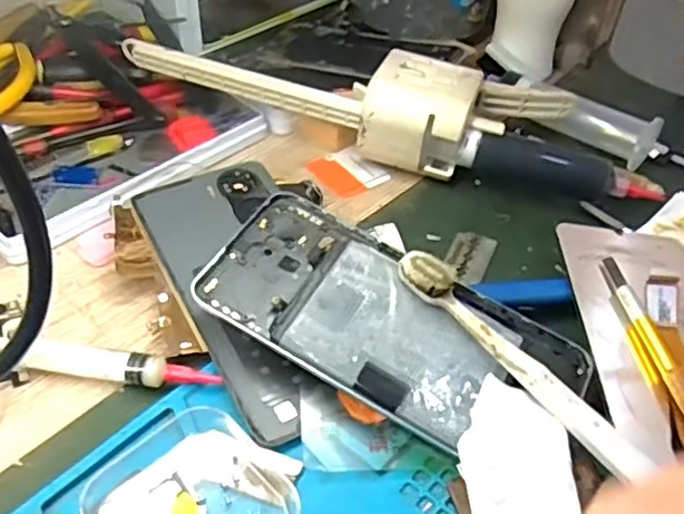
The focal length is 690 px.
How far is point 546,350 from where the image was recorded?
309 mm

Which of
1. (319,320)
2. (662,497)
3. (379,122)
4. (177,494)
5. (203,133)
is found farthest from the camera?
(203,133)

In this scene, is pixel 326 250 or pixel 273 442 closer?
pixel 273 442

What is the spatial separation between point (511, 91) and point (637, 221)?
0.358 ft

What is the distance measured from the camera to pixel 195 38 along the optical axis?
481mm

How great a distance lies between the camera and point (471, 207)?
401 millimetres

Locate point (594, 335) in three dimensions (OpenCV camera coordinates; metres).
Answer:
(0.116, 0.036, 0.316)

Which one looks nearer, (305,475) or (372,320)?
(305,475)

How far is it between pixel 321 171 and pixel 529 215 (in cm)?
12.8

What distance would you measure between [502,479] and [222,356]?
0.127m

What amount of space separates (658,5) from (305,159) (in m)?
0.285

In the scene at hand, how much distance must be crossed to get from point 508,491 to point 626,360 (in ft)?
0.307

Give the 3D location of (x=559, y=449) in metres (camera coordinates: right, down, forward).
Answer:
(0.085, 0.075, 0.267)

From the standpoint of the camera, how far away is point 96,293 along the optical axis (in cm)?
34.2

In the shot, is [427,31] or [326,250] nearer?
[326,250]

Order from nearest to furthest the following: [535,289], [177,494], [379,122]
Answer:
[177,494] → [535,289] → [379,122]

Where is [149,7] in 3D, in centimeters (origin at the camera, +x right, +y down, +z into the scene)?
(-13.2, -17.2, 47.3)

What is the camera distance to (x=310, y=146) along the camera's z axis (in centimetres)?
44.1

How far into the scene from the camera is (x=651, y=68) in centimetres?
52.1

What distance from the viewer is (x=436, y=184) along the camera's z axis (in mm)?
414

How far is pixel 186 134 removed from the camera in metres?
0.435

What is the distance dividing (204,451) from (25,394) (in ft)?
0.294

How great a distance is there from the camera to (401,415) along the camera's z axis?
0.277 m
